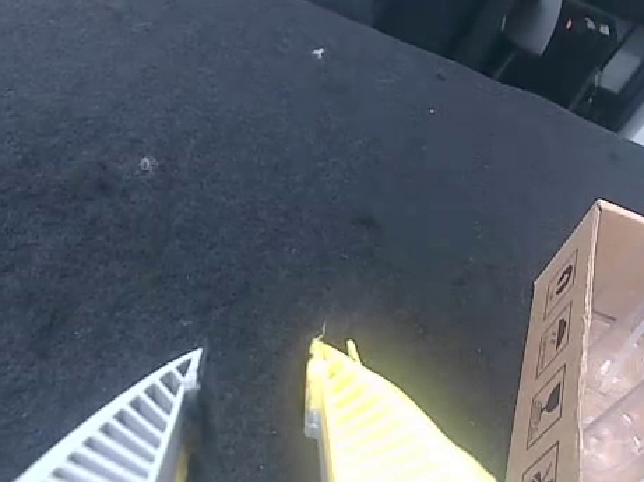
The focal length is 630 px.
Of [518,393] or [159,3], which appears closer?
[518,393]

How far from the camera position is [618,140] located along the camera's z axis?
43.6 cm

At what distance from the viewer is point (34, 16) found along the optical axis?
36.8 cm

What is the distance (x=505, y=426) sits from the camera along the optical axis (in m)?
0.252

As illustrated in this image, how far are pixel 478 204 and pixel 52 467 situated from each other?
28.8cm

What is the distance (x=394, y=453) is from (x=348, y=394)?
0.72 inches

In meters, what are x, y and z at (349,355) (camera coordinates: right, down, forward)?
(0.011, 0.046, 0.254)

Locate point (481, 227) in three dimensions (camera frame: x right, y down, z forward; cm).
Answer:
(8.1, -0.7, 33.3)

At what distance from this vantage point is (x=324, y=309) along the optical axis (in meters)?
0.267

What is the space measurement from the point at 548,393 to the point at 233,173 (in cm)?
17.1

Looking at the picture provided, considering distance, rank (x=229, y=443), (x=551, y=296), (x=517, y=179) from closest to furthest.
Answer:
(x=229, y=443) < (x=551, y=296) < (x=517, y=179)

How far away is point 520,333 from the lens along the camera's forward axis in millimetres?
289

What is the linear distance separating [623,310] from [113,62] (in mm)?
290

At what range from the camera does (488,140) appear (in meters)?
0.393

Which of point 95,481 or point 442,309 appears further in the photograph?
point 442,309

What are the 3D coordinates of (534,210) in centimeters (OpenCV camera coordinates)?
(11.5, -1.7, 35.5)

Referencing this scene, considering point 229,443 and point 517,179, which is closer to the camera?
point 229,443

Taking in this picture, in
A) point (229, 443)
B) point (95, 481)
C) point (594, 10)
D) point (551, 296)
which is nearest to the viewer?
point (95, 481)

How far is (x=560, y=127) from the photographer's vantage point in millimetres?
426

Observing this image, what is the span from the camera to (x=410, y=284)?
0.291 m

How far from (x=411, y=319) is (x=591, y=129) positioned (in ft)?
0.776

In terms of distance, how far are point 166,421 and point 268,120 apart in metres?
0.263

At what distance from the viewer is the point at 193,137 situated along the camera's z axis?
0.323 meters
